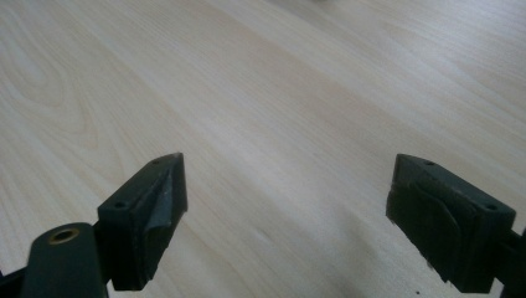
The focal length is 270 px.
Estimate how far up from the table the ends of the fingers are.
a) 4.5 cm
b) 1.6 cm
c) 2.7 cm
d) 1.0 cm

c

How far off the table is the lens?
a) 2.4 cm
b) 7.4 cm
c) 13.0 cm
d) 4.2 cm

c

